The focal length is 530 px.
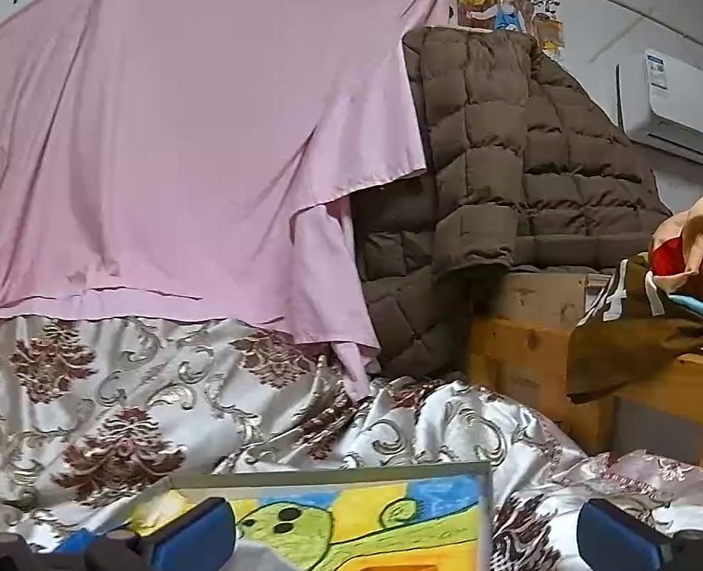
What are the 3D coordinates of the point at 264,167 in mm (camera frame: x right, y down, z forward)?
(-197, -267, 1174)

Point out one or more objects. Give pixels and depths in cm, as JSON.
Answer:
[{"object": "brown quilted jacket", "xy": [516, 175], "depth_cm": 74.8}, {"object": "large pink sheet", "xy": [170, 147], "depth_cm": 112.8}]

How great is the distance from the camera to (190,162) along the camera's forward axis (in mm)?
1137

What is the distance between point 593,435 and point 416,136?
56.0 cm

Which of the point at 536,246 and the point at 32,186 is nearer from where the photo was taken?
the point at 536,246

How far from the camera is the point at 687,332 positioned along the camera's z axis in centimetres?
41.2

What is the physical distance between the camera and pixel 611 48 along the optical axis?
59.19 inches

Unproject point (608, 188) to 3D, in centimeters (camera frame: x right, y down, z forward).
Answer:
(43.8, -18.2, 84.7)

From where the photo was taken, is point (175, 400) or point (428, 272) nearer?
point (175, 400)

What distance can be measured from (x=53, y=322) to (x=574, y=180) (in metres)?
0.908

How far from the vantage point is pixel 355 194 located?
0.933 meters

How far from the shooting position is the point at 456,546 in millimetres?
372

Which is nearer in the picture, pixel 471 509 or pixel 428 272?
pixel 471 509

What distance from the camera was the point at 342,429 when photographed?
763mm

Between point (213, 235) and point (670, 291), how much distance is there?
92.4 centimetres

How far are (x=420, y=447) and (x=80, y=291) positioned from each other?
672 mm

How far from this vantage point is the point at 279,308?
106.2cm

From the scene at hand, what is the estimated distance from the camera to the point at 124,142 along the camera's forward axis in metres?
1.097
